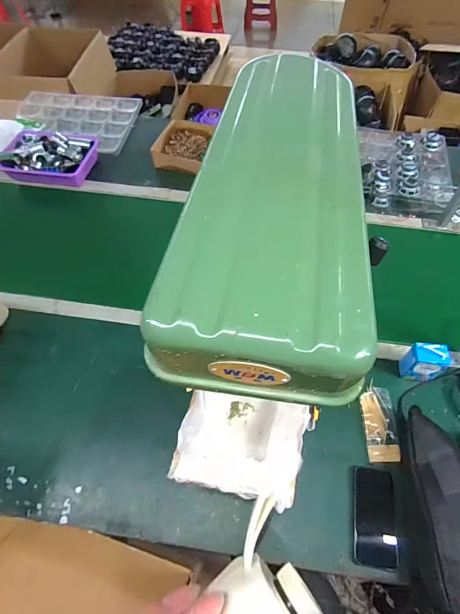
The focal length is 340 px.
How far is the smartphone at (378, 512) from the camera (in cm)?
61.4
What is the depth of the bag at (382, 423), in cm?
71.0
